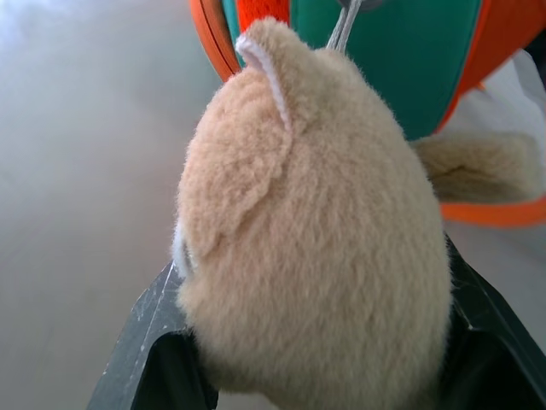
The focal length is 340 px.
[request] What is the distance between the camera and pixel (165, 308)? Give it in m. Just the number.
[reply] 0.065
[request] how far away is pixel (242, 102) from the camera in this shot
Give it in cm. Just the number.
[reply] 6.3
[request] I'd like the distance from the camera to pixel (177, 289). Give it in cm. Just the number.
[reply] 7.0
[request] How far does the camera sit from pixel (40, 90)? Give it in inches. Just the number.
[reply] 5.4
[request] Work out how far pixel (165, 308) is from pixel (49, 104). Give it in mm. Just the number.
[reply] 116
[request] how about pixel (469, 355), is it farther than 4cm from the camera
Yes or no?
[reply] Yes
